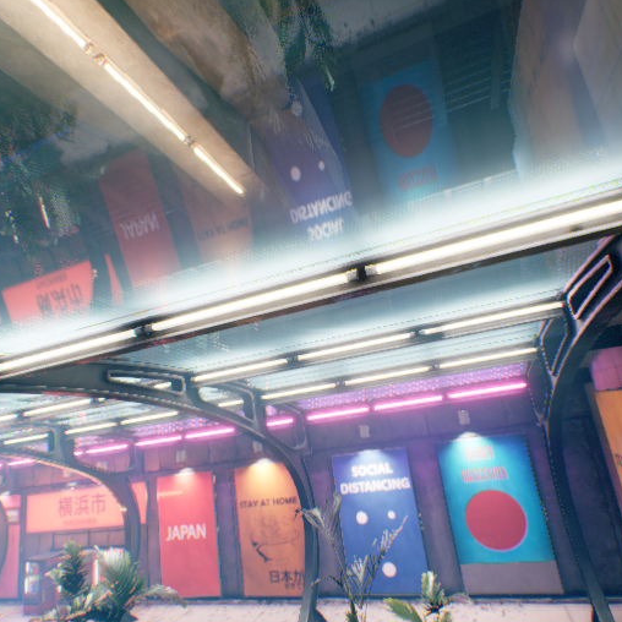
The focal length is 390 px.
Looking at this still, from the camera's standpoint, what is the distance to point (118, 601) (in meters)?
8.46

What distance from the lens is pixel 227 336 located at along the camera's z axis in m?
40.7

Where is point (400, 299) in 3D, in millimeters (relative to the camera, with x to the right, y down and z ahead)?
(8096, -957, 34886)

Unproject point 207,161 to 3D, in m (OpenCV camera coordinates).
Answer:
(-2.52, -3.64, 9.88)

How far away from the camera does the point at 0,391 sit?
496 centimetres

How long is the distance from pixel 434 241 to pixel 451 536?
11.8 m

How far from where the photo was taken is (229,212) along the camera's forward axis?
14.0m

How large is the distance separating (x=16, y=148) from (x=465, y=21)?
45.2 ft

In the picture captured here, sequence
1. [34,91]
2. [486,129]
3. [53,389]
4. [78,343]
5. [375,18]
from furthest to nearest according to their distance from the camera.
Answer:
[486,129], [375,18], [34,91], [53,389], [78,343]

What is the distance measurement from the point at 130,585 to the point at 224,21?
12.2 m

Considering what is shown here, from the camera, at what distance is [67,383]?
574cm

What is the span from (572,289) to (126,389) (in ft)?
23.4

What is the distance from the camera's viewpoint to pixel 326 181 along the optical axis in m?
13.0

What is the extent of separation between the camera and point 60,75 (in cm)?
813

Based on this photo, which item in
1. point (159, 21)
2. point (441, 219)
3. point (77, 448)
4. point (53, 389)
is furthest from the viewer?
point (441, 219)

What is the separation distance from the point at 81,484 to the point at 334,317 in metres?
24.2

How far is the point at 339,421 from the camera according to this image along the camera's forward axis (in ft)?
44.8

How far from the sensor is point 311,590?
1086cm

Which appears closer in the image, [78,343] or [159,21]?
[78,343]

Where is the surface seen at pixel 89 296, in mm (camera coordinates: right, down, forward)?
(-11624, -679, 21159)

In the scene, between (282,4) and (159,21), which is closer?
(159,21)

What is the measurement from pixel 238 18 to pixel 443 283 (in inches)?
1150

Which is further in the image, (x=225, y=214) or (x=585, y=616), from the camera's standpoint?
(x=225, y=214)
